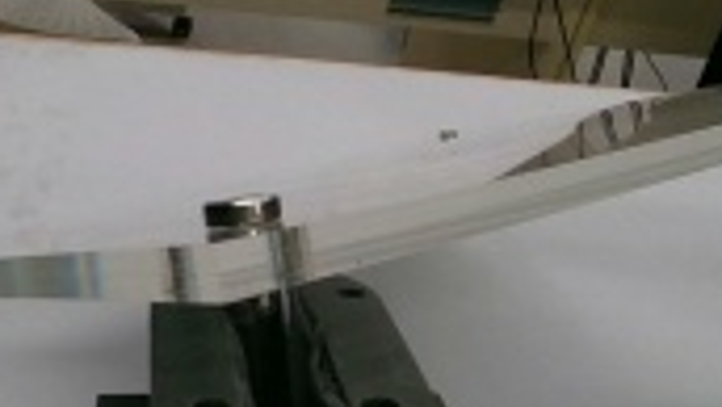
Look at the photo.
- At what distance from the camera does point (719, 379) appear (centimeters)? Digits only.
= 35
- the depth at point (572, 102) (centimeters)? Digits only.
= 59
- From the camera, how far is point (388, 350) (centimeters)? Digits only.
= 9
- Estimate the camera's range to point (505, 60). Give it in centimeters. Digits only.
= 185
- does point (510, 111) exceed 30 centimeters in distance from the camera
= yes
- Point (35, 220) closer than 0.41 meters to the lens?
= yes
